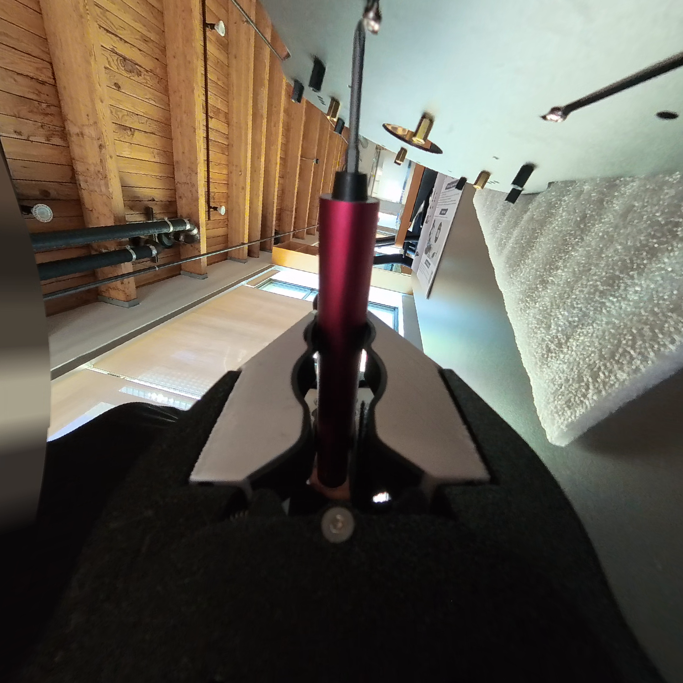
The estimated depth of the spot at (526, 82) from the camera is 7.4 cm.
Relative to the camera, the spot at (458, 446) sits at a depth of 6.9 cm.
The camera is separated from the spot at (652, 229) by 9.0 cm.
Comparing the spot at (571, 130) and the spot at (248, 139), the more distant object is the spot at (248, 139).
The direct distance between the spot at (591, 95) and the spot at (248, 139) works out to 528.1 cm.
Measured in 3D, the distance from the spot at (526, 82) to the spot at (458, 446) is 9.4 cm.
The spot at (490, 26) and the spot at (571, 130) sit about 4.7 cm from each other.
